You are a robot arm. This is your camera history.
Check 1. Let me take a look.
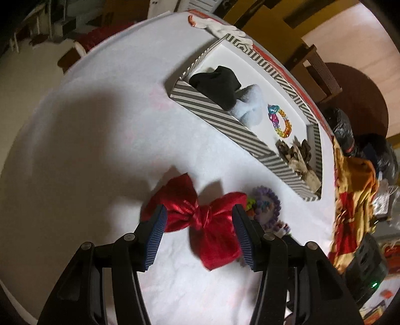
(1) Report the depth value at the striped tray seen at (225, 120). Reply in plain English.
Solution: Depth: 17.3 cm.
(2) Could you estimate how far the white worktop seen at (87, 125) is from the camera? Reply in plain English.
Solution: Approximately 12.5 cm.
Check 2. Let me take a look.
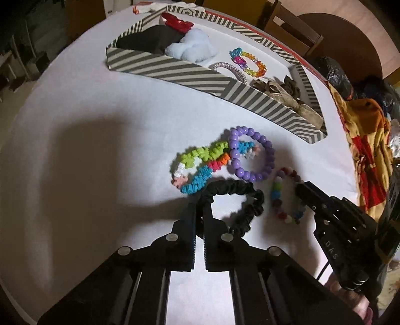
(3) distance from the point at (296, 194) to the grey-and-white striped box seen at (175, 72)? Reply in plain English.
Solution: Somewhere around 20.9 cm.
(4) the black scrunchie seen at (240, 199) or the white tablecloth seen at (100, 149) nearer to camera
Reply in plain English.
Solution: The white tablecloth, I think.
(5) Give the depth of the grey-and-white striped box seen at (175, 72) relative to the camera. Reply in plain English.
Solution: 14.2 cm from the camera.
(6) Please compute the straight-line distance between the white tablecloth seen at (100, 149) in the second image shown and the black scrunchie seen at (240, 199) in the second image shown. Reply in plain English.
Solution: The distance is about 14.1 cm.
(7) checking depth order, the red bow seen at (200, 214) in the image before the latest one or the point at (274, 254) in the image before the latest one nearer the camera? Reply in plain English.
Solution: The point at (274, 254) in the image before the latest one is nearer.
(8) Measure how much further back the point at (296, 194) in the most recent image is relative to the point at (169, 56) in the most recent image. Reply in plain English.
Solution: Roughly 3.6 cm.
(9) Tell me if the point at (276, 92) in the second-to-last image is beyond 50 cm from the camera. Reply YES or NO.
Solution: NO
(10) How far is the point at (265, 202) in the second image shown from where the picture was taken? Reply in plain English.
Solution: Estimated at 15.3 cm.
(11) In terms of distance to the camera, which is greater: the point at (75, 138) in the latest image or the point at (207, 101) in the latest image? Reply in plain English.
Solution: the point at (207, 101) in the latest image
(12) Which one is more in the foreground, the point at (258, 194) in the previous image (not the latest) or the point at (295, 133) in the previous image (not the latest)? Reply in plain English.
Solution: The point at (258, 194) in the previous image (not the latest) is nearer the lens.
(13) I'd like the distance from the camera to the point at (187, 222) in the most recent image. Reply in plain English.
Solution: Roughly 9.4 cm.
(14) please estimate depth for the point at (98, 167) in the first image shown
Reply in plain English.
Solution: Around 12.5 cm.
